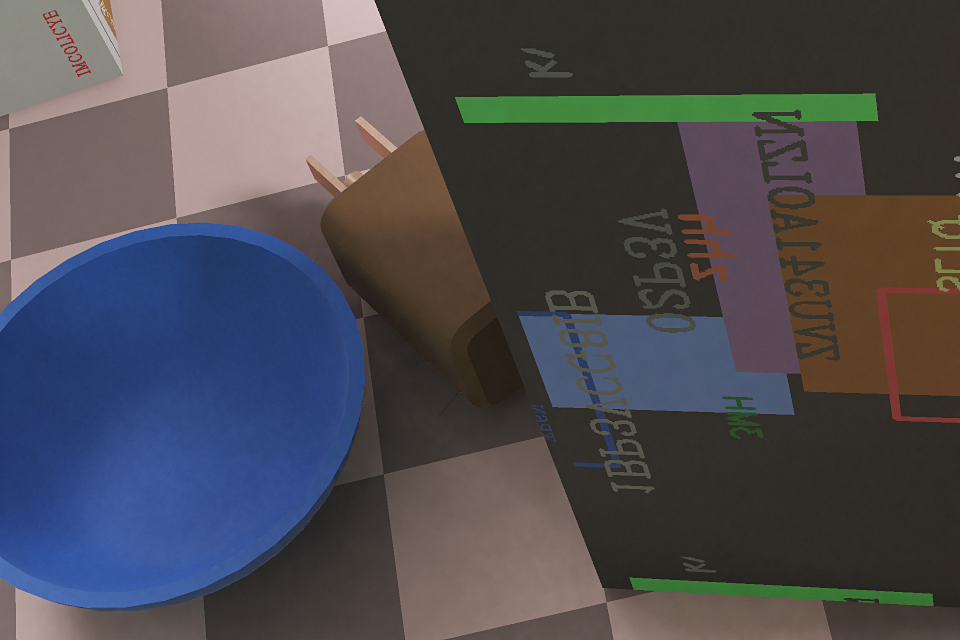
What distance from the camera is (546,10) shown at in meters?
0.254

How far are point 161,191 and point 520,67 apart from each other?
20.9cm

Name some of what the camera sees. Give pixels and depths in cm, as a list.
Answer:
- bowl [170,414]: 42.3 cm

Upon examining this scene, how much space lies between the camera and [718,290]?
0.298m

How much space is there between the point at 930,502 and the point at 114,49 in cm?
22.4

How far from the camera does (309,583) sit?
1.311 ft

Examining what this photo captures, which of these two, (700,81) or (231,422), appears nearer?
(700,81)

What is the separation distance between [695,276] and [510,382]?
115 millimetres

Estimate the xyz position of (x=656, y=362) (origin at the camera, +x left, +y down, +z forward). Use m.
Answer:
(-0.026, 0.006, 0.317)

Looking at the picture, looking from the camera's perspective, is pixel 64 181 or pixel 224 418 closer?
pixel 224 418

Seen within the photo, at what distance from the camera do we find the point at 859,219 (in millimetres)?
279

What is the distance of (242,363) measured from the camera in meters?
0.425

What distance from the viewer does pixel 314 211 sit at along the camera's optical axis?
1.470 ft

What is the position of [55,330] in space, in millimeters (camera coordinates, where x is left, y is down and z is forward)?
(83, 2, 425)

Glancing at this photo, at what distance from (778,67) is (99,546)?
0.654ft

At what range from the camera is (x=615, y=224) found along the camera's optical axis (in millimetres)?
289

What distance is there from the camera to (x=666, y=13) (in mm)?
251

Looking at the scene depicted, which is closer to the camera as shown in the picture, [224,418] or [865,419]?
[865,419]
